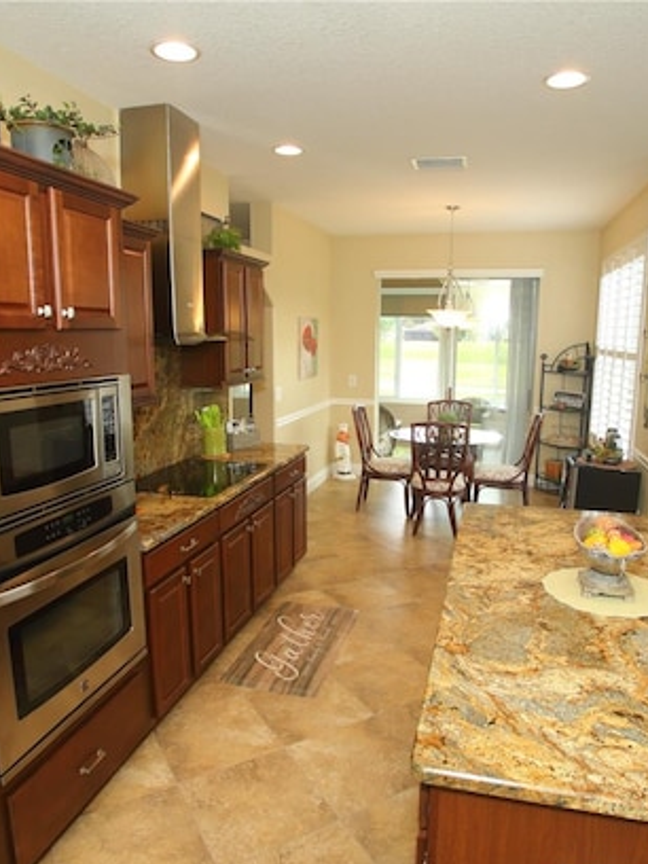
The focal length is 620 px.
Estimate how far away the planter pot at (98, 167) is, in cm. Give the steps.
Opposite edges: (73, 145), (118, 186)
True size ~ 22.0 cm
Apparent size = sqrt((118 - 73)**2 + (186 - 145)**2) = 61 px
Distance from the camera = focal length * true size / apparent size = 620 * 22.0 / 61 = 223.6 cm
